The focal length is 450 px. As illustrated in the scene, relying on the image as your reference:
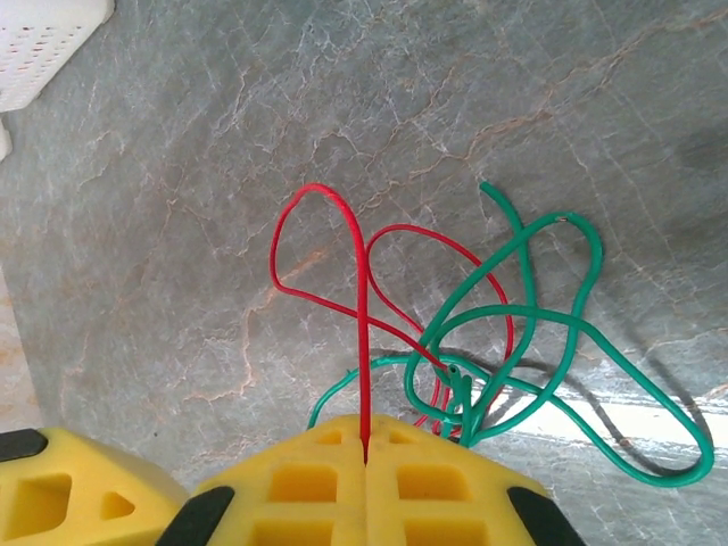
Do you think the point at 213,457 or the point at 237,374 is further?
the point at 213,457

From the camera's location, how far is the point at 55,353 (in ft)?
1.603

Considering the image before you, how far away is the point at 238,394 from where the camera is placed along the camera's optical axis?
0.274m

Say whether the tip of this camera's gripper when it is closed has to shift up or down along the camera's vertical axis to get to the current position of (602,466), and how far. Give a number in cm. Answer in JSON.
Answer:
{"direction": "down", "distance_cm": 3.0}

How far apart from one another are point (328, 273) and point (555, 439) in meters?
0.115

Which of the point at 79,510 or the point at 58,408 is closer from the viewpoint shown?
the point at 79,510

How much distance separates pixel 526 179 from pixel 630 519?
0.381ft

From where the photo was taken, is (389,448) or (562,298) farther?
(562,298)

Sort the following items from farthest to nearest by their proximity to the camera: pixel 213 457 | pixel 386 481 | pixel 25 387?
pixel 25 387 > pixel 213 457 > pixel 386 481

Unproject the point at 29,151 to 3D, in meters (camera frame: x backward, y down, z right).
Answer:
(-0.422, -0.113, -0.326)

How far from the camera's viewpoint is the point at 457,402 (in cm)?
16.4

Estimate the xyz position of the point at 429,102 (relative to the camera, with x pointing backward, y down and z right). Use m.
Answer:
(-0.161, -0.060, 0.022)

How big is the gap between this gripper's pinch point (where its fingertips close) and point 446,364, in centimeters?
8.7

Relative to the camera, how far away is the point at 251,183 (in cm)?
22.9

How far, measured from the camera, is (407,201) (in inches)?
6.84

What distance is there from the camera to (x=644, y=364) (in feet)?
0.437

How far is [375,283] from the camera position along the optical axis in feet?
0.627

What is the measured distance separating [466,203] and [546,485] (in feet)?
0.347

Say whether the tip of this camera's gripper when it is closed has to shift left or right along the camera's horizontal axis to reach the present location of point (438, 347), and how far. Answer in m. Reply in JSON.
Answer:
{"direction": "right", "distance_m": 0.027}

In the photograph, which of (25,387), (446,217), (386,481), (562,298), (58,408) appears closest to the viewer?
(386,481)

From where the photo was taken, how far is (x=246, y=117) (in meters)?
0.222

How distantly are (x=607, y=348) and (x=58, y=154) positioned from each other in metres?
0.436

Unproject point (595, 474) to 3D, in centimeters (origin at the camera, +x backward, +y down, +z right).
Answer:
(-14.8, 6.9, 7.6)

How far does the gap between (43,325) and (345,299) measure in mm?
464

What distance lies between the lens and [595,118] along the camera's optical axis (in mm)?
129

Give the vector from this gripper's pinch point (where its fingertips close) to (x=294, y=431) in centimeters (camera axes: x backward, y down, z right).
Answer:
(-15.3, 5.5, -4.2)

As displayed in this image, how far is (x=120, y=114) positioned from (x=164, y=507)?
0.961 feet
